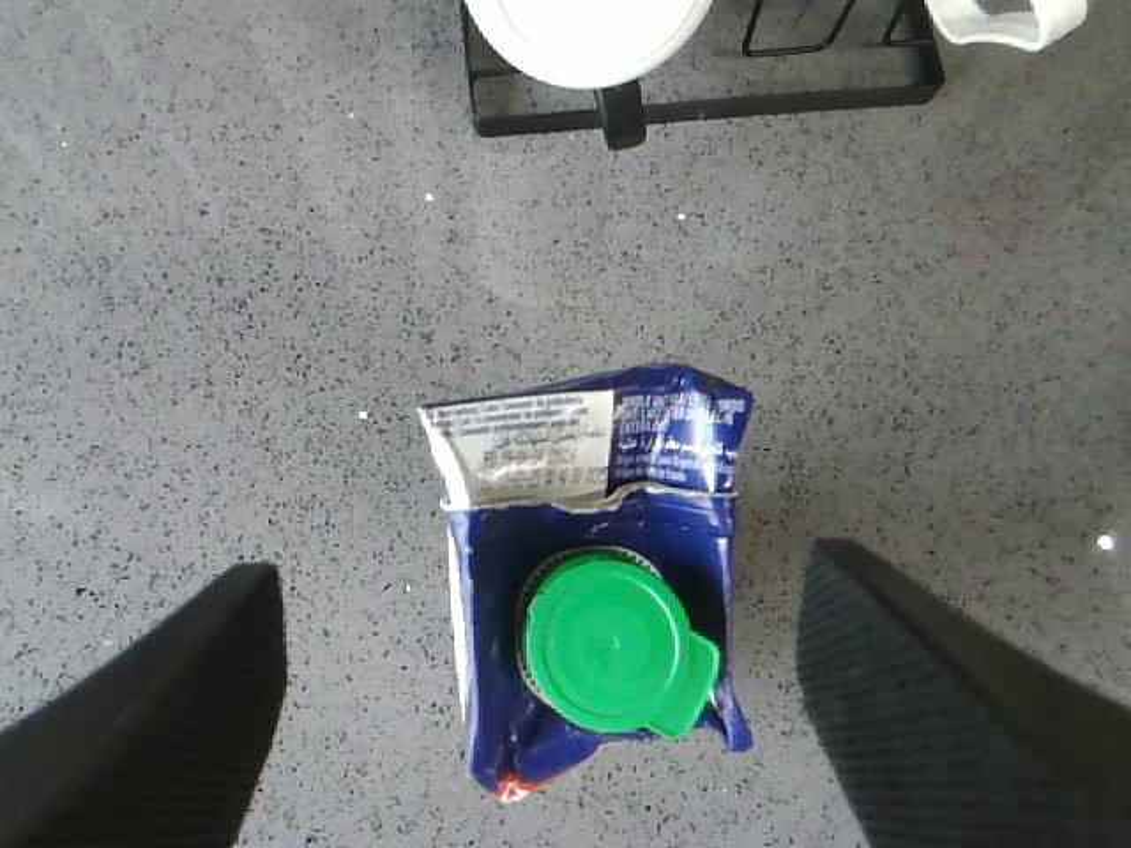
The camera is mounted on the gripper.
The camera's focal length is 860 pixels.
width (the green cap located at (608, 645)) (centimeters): 4
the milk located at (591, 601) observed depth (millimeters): 171
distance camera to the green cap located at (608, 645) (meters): 0.17
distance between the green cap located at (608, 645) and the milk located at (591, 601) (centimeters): 1
